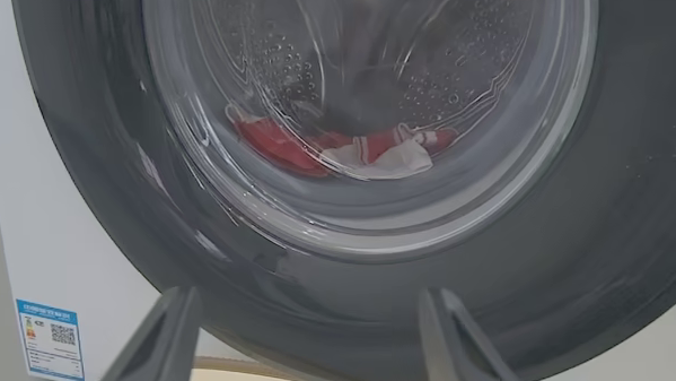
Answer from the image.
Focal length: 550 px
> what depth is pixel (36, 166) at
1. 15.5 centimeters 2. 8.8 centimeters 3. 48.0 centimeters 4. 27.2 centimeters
3
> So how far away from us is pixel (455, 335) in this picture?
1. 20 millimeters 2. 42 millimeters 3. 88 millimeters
3
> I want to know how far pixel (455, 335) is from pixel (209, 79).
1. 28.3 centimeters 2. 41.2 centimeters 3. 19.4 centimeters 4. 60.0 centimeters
2
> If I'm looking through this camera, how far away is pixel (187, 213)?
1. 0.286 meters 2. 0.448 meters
2
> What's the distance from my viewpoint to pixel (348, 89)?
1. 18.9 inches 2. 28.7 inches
1
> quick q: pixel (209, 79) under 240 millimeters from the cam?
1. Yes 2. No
2
